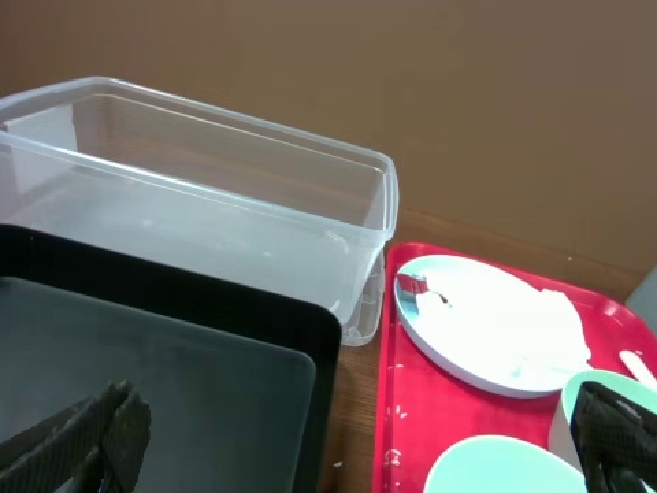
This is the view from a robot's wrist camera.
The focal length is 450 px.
From the camera's point of view, is the black tray located at (114, 358) or pixel (571, 259) farther away? Answer in a sentence. -> I think pixel (571, 259).
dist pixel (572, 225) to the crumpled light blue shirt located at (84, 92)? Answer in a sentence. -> I don't see the crumpled light blue shirt anywhere in the frame.
